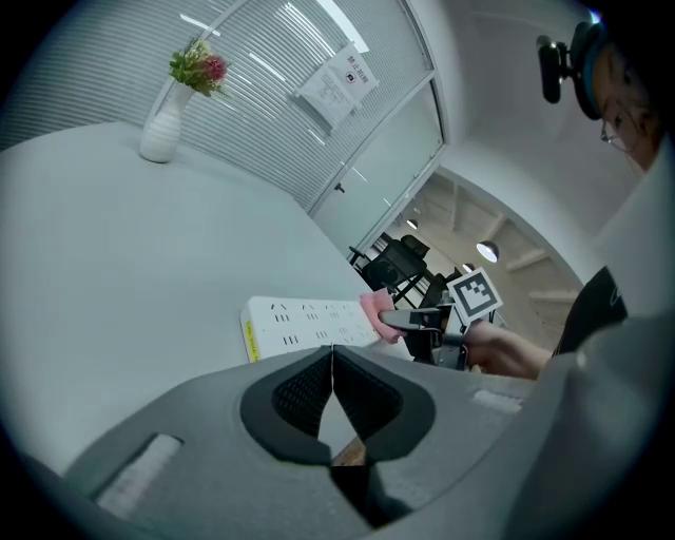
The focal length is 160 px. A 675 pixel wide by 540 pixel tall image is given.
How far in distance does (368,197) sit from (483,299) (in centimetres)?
157.8

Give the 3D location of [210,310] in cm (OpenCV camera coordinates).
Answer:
(-12.8, 4.2, 13.4)

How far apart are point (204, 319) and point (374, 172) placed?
1643mm

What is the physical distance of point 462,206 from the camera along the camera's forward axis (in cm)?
350.2

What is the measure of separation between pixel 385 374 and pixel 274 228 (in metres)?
0.407

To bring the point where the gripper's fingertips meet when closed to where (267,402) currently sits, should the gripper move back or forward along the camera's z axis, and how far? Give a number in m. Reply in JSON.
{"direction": "back", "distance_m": 0.064}

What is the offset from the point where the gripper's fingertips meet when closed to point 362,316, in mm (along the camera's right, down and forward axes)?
(36, 30, 159)

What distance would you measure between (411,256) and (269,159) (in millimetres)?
1550

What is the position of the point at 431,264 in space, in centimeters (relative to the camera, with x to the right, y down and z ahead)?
(325.5, -17.0, 497.4)

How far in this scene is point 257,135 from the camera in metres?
0.629

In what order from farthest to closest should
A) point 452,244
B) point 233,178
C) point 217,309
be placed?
point 452,244 > point 233,178 > point 217,309

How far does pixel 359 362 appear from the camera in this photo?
82 millimetres

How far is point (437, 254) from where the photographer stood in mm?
4902

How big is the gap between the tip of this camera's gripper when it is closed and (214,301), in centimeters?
14.5

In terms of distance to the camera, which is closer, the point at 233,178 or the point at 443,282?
the point at 233,178

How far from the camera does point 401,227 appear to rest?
17.213 feet

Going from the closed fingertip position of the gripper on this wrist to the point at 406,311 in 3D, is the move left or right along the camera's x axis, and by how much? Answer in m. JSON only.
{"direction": "right", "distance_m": 0.106}

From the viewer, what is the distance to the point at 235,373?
0.060m

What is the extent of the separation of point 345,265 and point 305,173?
77.9 centimetres

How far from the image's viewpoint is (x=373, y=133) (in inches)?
37.60

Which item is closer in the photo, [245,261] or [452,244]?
[245,261]

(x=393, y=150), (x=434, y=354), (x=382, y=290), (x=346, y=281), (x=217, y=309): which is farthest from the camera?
(x=393, y=150)

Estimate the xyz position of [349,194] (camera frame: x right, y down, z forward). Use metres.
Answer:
(0.118, -0.694, 1.392)

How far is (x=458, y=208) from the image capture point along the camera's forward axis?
3692mm

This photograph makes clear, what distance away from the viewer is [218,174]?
43.0 centimetres

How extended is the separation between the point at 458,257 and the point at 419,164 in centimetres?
423.8

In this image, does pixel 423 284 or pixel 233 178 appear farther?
pixel 423 284
